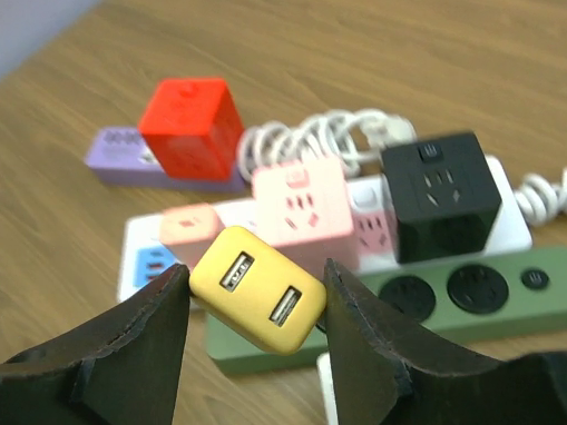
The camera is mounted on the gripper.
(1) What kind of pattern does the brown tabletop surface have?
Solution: woodgrain
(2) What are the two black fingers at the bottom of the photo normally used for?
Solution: gripping and holding objects
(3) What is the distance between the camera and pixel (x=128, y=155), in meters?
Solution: roughly 0.411 m
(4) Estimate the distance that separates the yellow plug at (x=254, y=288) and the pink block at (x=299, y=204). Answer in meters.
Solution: roughly 0.145 m
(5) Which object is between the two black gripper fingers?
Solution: the yellow-orange plug
